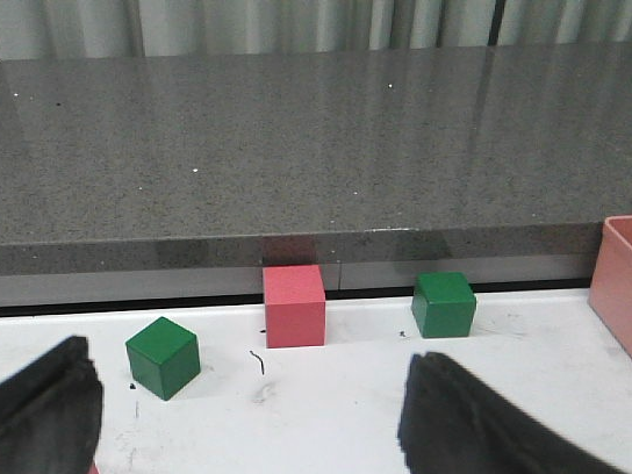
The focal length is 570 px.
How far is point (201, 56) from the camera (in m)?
1.097
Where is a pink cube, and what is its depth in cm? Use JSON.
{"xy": [294, 291], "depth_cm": 56.3}
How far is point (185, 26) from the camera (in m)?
1.092
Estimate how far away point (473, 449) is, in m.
0.088
